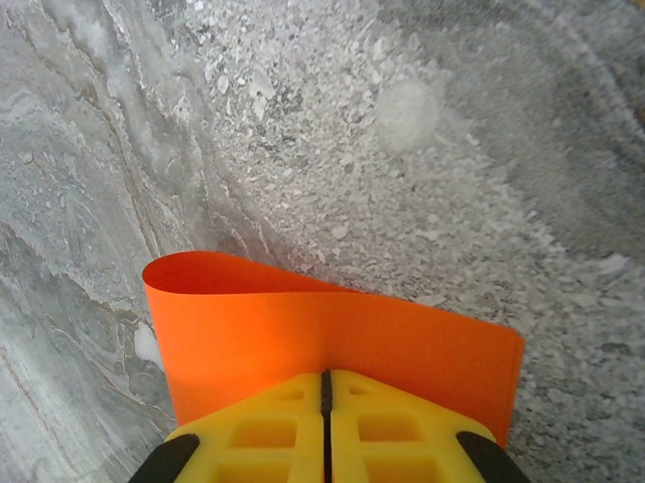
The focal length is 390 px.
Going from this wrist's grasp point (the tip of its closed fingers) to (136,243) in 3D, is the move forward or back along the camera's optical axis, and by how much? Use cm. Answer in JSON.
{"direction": "forward", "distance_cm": 4.1}

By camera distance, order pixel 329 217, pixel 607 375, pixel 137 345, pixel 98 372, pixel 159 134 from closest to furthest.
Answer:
pixel 607 375 < pixel 329 217 < pixel 159 134 < pixel 137 345 < pixel 98 372

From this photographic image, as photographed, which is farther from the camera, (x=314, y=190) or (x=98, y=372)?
(x=98, y=372)

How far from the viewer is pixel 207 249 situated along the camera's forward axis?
112mm

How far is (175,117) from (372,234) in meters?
0.07

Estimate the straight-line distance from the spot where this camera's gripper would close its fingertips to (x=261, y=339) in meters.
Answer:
0.02

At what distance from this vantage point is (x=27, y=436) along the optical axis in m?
0.30

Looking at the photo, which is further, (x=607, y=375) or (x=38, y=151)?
(x=38, y=151)

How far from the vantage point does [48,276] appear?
0.19 metres

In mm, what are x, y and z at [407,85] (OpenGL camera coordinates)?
(14, 27, -68)

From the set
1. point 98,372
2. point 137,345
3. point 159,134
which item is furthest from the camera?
point 98,372

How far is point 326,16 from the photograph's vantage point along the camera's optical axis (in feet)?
0.24

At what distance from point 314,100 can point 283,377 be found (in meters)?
0.07

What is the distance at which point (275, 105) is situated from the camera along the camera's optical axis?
8.6 centimetres

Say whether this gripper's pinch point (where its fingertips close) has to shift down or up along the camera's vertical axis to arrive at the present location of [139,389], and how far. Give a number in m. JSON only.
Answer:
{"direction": "down", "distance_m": 0.026}

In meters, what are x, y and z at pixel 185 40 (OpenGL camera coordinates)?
(-0.034, 0.050, -0.098)

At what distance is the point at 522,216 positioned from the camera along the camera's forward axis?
6.2 centimetres

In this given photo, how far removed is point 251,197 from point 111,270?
86 mm

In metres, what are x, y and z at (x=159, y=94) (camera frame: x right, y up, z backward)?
(-0.046, 0.041, -0.108)

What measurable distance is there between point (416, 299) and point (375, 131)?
33mm

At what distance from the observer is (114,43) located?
0.12 m

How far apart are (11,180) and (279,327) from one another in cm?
18.1

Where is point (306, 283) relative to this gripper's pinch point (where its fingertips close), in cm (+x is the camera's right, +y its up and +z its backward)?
(-0.5, 2.6, 0.3)

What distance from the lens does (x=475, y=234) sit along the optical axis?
6.7cm

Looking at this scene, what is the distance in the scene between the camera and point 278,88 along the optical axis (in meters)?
0.08

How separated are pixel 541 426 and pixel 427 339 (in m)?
0.02

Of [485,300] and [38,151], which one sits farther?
[38,151]
